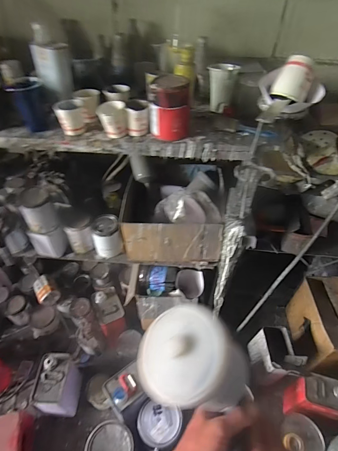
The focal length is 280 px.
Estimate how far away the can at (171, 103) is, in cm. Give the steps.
Endpoints: (168, 73), (168, 141)
Actual span ≈ 18.3 cm
Span in the image = 141 - 73 = 68 px
Distance = focal length * actual span / span in the image = 280 * 18.3 / 68 = 75.4 cm
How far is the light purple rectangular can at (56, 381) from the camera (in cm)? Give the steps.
Endpoints: (56, 352), (56, 416)
Actual span ≈ 25.6 cm
Span in the image = 416 - 352 = 64 px
Distance = focal length * actual span / span in the image = 280 * 25.6 / 64 = 112.0 cm
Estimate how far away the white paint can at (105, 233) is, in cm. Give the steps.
Endpoints: (101, 215), (111, 257)
Actual span ≈ 16.9 cm
Span in the image = sqrt((111 - 101)^2 + (257 - 215)^2) = 43 px
Distance = focal length * actual span / span in the image = 280 * 16.9 / 43 = 110.0 cm
